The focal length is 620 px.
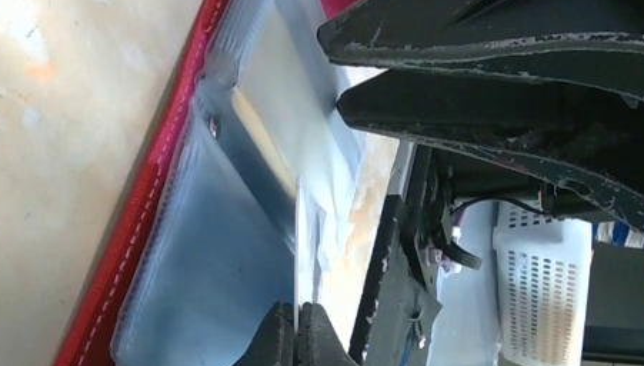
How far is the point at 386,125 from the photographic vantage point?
205mm

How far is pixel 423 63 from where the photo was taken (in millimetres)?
168

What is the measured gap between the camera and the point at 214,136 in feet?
0.503

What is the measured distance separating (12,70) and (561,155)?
5.99 inches

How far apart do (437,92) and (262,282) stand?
86 millimetres

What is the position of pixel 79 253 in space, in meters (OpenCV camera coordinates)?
(-0.048, 0.014, 0.120)

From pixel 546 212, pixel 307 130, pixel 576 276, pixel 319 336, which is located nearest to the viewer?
pixel 319 336

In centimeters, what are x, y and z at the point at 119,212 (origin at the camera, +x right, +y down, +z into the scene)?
(-4.4, 0.6, 13.2)

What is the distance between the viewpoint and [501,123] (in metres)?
0.198

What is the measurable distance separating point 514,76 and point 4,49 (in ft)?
0.394

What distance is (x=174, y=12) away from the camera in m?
0.153

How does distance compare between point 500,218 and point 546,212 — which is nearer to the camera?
point 546,212

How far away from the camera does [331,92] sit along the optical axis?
0.212m

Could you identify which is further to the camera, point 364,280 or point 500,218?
point 500,218

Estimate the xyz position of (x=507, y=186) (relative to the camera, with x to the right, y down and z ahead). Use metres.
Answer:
(0.120, 0.003, 0.406)

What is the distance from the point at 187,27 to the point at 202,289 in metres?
0.066

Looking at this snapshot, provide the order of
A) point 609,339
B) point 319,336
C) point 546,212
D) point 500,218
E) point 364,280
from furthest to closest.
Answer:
point 609,339
point 500,218
point 546,212
point 364,280
point 319,336

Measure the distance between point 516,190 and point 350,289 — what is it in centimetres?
17.6

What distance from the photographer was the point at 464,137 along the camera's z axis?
0.199m

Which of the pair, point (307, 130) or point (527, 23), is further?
point (307, 130)

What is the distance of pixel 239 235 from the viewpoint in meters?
0.162

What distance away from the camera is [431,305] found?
40.5 centimetres

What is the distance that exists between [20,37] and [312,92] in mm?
101
